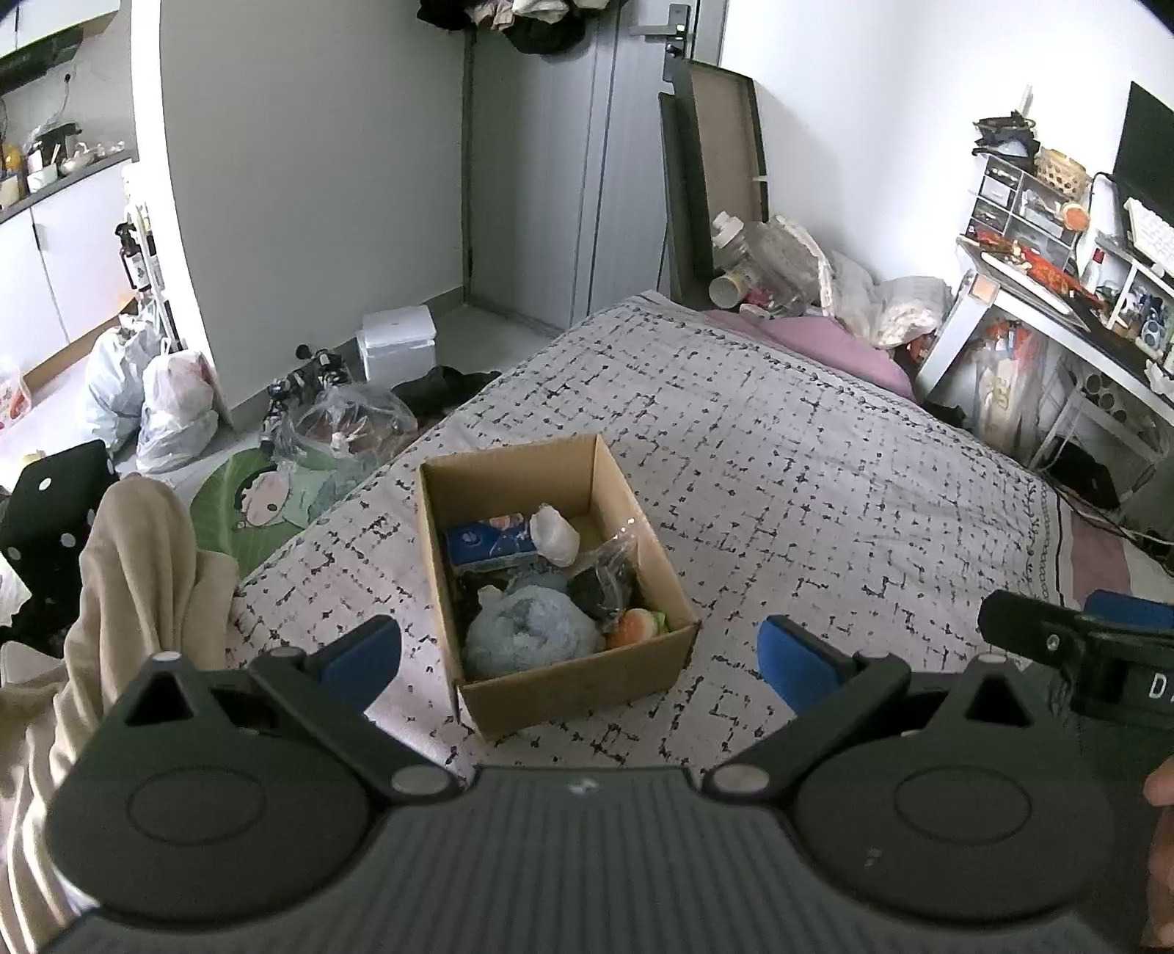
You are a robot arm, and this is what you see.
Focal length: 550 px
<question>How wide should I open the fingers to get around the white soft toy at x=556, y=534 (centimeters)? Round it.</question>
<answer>4 cm</answer>
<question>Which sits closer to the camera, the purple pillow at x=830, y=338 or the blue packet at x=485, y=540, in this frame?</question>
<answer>The blue packet</answer>
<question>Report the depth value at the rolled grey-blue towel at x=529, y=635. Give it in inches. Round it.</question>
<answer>13 in</answer>
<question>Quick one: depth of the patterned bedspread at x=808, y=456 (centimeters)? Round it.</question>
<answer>59 cm</answer>
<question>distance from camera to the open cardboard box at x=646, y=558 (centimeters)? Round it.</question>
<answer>39 cm</answer>
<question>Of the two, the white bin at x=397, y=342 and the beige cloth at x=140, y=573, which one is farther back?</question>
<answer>The white bin</answer>
